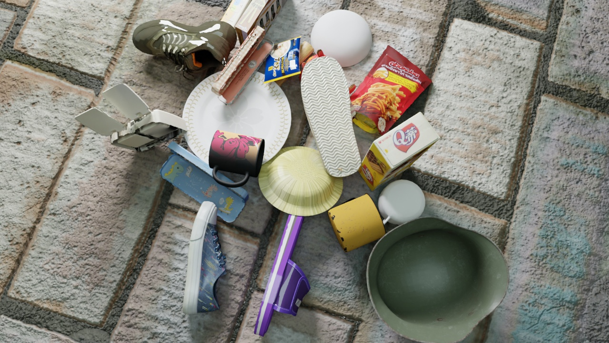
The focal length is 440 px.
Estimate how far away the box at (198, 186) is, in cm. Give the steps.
Edges: (167, 159), (242, 210)
Real size ≈ 19.8 cm
Apparent size = √((242 - 167)² + (210 - 159)²) = 91 px
Distance = focal length × real size / apparent size = 440 × 19.8 / 91 = 95.7 cm
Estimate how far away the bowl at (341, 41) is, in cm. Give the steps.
Edges: (310, 38), (372, 38)
Real size ≈ 14.8 cm
Apparent size = 372 - 310 = 62 px
Distance = focal length × real size / apparent size = 440 × 14.8 / 62 = 105.0 cm
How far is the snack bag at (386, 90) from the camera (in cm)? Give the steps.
Edges: (411, 62), (359, 127)
Real size ≈ 19.4 cm
Apparent size = √((411 - 359)² + (127 - 62)²) = 83 px
Distance = focal length × real size / apparent size = 440 × 19.4 / 83 = 102.8 cm
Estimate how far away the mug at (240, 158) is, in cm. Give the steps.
Edges: (235, 133), (235, 187)
Real size ≈ 11.1 cm
Apparent size = 187 - 133 = 54 px
Distance = focal length × real size / apparent size = 440 × 11.1 / 54 = 90.4 cm
